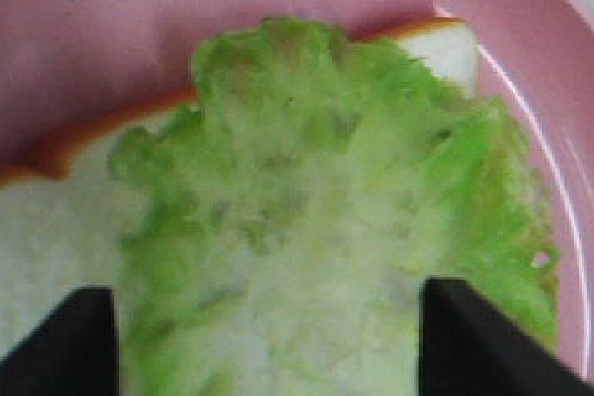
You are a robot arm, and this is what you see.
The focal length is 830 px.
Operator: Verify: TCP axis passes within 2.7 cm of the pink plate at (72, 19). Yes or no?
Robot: No.
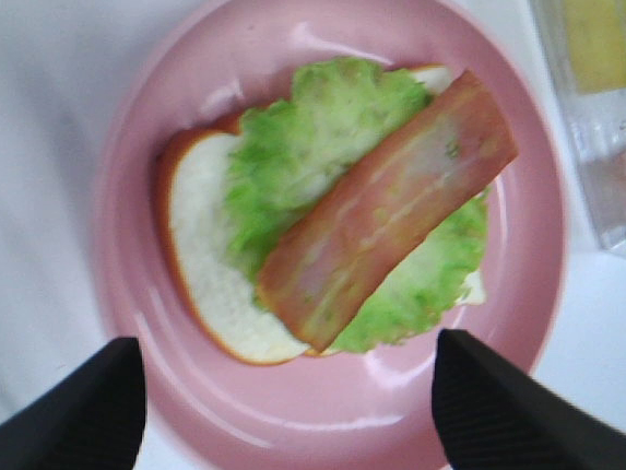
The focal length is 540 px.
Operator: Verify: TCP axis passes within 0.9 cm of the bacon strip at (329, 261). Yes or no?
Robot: No.
